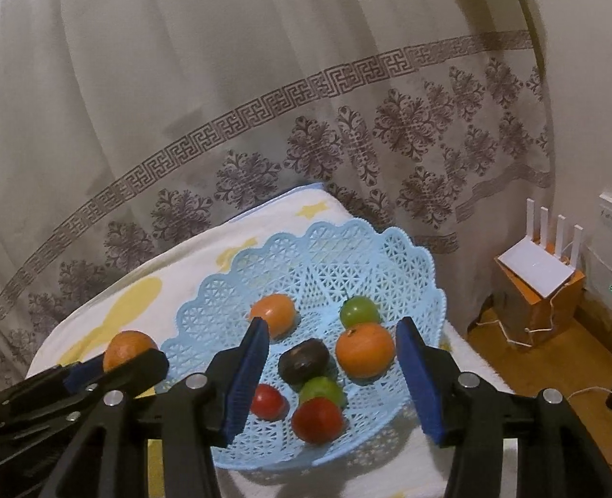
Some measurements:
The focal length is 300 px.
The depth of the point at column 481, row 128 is 621 millimetres.
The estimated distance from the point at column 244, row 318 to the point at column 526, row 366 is 910 millimetres.
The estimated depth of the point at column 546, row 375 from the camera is 623 millimetres.
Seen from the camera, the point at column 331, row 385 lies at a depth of 170 millimetres.
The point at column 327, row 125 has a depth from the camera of 551 millimetres.
